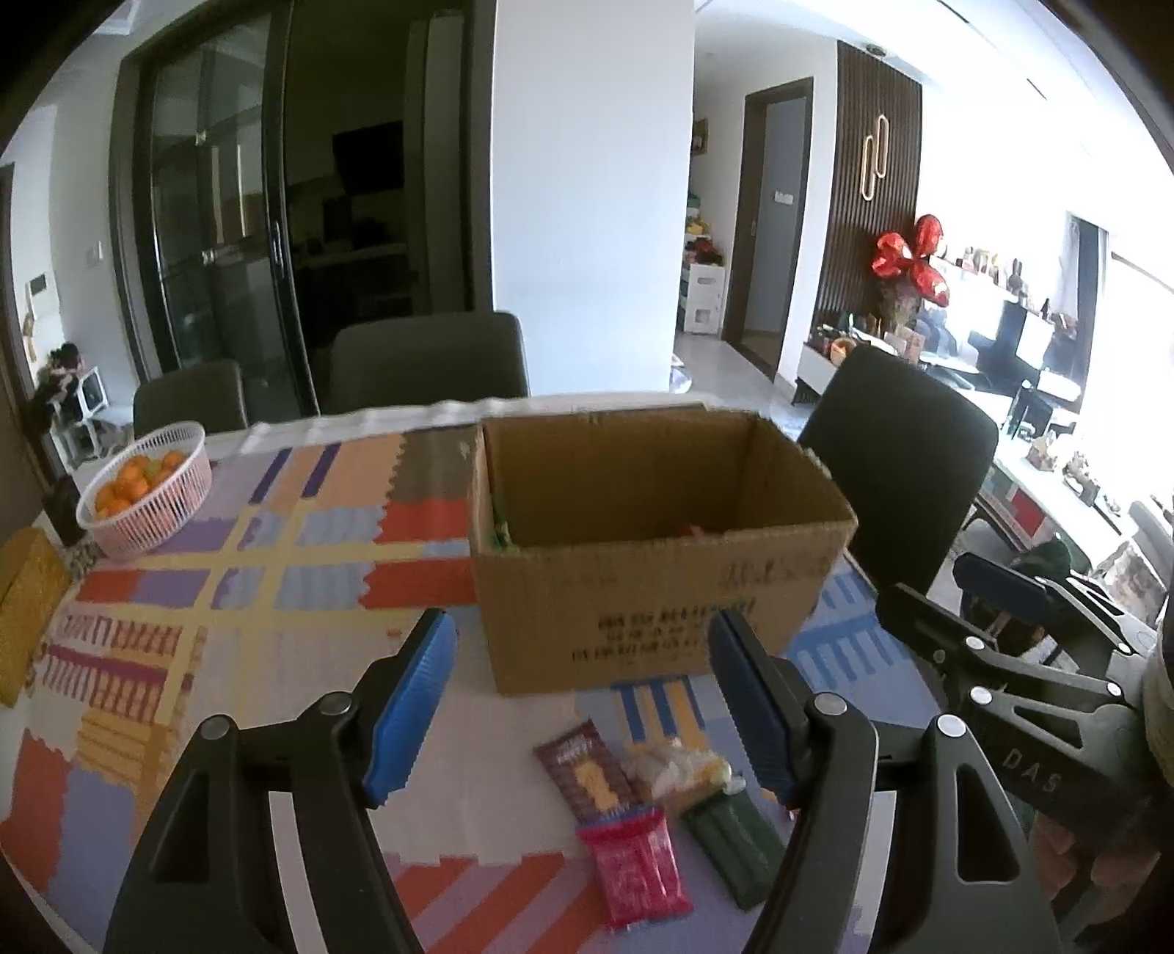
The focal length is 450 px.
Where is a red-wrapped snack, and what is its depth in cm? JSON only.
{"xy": [633, 849], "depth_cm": 20.4}
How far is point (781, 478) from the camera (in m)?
0.332
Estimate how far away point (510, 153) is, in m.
1.003
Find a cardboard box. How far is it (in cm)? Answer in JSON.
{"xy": [601, 594], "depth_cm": 24.1}
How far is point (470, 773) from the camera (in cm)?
25.7
